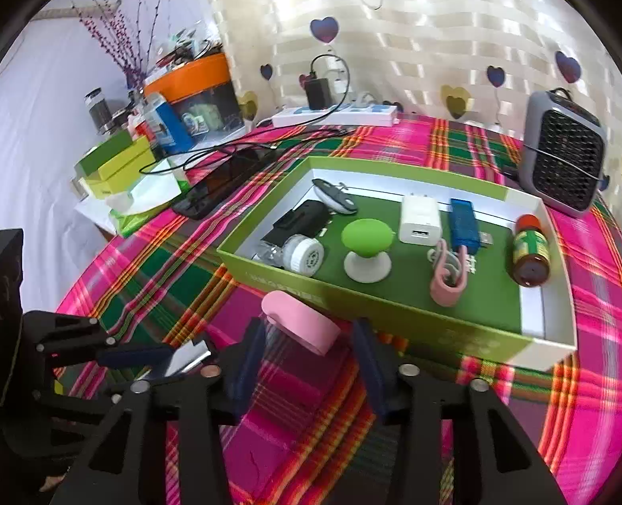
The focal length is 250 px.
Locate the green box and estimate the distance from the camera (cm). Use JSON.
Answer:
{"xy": [428, 314], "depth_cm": 10.3}

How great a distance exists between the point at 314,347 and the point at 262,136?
444 mm

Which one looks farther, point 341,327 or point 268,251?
point 268,251

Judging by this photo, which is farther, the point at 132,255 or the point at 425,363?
the point at 132,255

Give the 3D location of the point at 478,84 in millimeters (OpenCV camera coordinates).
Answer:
(317, -322, 297)

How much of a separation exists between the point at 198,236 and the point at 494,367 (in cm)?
28.3

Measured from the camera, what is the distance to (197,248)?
229 mm

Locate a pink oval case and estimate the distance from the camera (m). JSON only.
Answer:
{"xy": [301, 320], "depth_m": 0.131}

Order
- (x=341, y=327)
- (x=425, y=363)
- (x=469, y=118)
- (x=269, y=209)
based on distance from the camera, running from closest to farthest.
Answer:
1. (x=425, y=363)
2. (x=341, y=327)
3. (x=269, y=209)
4. (x=469, y=118)

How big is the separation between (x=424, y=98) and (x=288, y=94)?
1.087 feet

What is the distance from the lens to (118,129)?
0.622 m

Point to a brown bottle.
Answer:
(530, 254)

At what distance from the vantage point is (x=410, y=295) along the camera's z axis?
0.150m

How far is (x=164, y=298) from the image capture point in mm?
189

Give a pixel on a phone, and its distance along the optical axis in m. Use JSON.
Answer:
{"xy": [225, 182], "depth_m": 0.298}

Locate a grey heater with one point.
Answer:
[564,154]

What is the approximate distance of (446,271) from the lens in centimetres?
13.7

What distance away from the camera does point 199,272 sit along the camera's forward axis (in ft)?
0.666

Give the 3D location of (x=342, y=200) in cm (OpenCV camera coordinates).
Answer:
(2.6, -4.4, 20.2)

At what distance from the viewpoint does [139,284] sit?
8.25 inches

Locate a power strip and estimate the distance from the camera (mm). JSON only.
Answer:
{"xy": [337, 114], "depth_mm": 406}

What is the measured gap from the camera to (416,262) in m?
0.167

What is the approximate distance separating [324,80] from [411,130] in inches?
7.81
